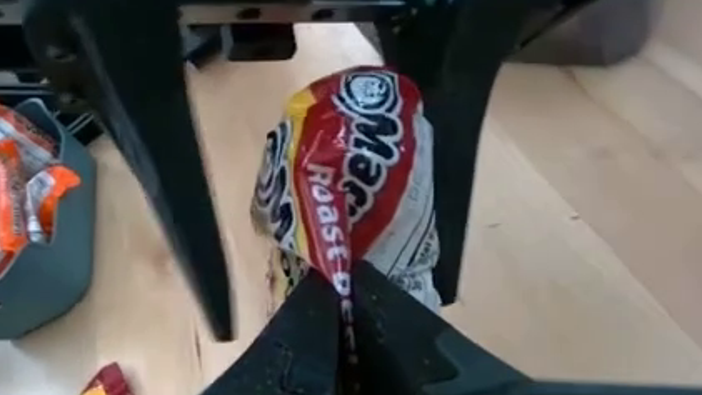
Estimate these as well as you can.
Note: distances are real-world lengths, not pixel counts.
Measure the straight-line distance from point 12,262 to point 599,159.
386 millimeters.
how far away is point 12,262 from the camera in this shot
360 millimeters.
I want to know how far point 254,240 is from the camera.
382 millimeters.
